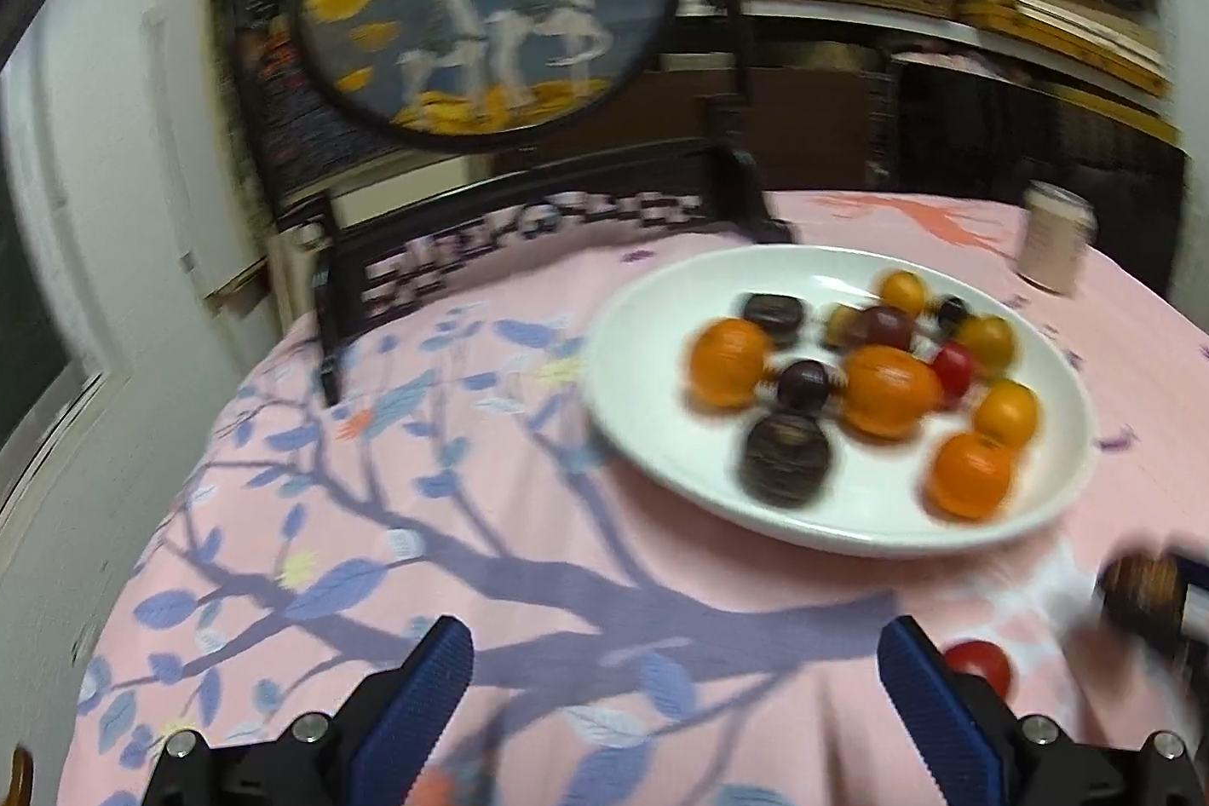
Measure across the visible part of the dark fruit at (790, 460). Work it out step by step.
True size ≈ 3.2 cm
Opposite edges: (744, 447), (827, 471)
Size in pixels = √((827 - 744)² + (471 - 447)²) = 86 px
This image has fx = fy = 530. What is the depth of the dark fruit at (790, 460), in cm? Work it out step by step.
Distance from the camera = focal length × true size / size in pixels = 530 × 3.2 / 86 = 19.7 cm
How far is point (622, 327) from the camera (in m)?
0.27
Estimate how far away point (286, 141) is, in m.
0.89
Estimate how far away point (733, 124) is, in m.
0.39
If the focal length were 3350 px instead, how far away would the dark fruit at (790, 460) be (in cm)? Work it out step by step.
Distance from the camera = focal length × true size / size in pixels = 3350 × 3.2 / 86 = 124.7 cm
